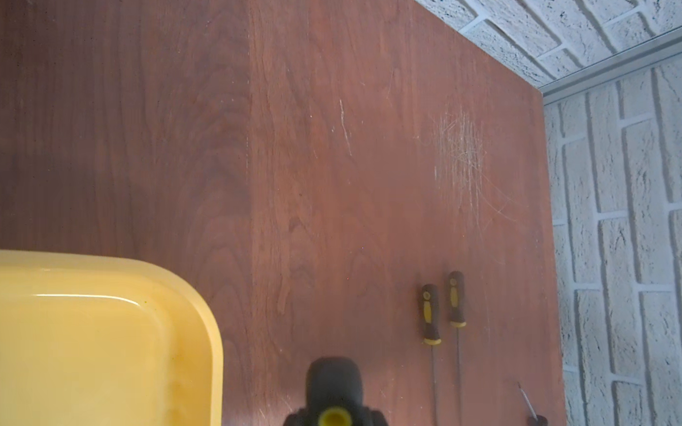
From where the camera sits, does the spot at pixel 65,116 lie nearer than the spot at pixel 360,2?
Yes.
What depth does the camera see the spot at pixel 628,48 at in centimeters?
57.1cm.
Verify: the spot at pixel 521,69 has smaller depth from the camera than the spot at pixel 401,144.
No.
